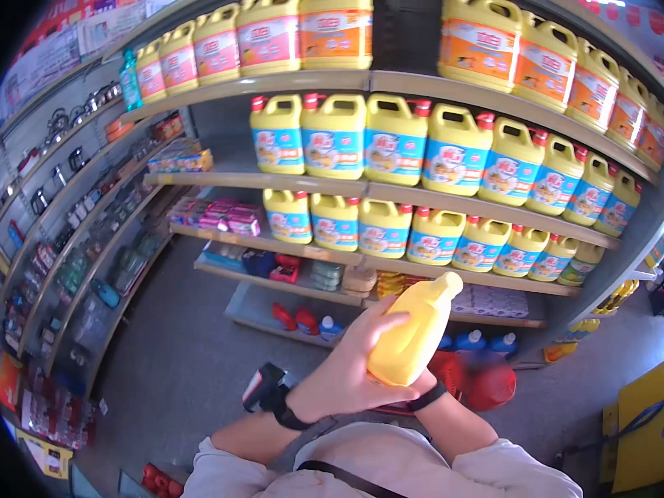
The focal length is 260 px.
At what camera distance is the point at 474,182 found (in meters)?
0.54

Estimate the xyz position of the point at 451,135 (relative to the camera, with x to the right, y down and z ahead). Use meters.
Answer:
(0.255, -0.247, 0.469)

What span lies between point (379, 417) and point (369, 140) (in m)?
1.34

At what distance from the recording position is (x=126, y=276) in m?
1.60

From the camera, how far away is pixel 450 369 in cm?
116.2

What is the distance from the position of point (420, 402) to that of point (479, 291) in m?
0.77

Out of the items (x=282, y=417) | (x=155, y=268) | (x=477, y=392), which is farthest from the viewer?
(x=155, y=268)

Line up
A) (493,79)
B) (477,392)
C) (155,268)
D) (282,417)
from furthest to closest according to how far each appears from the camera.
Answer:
1. (155,268)
2. (477,392)
3. (493,79)
4. (282,417)

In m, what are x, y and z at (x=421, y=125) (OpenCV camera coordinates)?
(0.191, -0.272, 0.485)

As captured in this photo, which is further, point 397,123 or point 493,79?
point 397,123

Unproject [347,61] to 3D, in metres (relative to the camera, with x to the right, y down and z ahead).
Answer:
(0.022, -0.379, 0.412)

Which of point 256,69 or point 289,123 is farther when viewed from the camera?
point 289,123

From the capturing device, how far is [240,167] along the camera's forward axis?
1410mm

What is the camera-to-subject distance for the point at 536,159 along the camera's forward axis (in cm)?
43.1

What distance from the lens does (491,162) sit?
48.3cm

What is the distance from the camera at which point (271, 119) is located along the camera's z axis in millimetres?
554

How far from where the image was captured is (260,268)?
1.11 meters

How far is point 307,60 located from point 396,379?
0.59 m

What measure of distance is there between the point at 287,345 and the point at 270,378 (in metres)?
1.37

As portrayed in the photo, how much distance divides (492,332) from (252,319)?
4.418 ft

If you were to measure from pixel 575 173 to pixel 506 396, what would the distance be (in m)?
1.26

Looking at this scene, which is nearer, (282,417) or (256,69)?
(282,417)

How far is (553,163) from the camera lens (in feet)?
1.37
